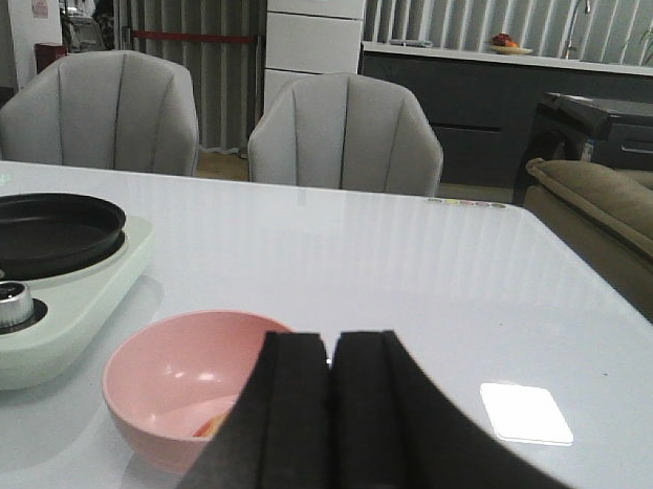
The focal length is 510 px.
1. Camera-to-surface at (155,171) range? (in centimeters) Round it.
130 cm
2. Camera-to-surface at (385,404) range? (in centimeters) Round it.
9 cm
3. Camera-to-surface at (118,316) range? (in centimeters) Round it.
49 cm
